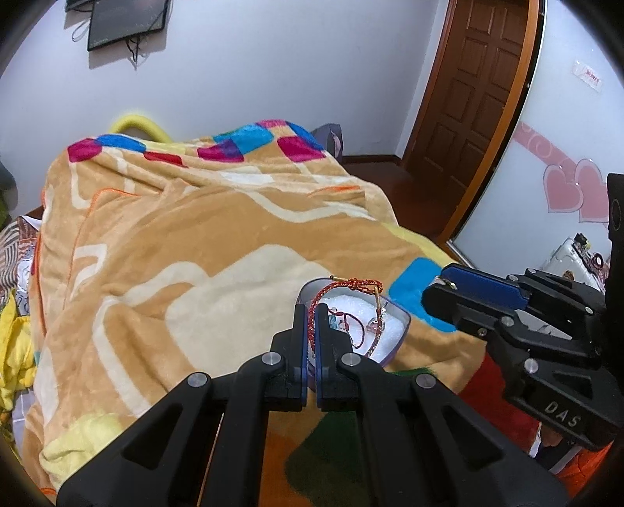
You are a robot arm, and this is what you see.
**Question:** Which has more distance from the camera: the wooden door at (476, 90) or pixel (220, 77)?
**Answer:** the wooden door at (476, 90)

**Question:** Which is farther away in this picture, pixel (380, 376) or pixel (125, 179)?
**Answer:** pixel (125, 179)

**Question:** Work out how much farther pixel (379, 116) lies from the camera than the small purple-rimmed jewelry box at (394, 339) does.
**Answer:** approximately 142.3 cm

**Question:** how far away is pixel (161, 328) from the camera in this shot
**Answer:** approximately 17.1 cm

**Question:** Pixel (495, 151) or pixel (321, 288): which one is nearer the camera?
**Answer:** pixel (321, 288)

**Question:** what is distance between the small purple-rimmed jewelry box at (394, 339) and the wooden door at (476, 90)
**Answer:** approximately 186.7 cm

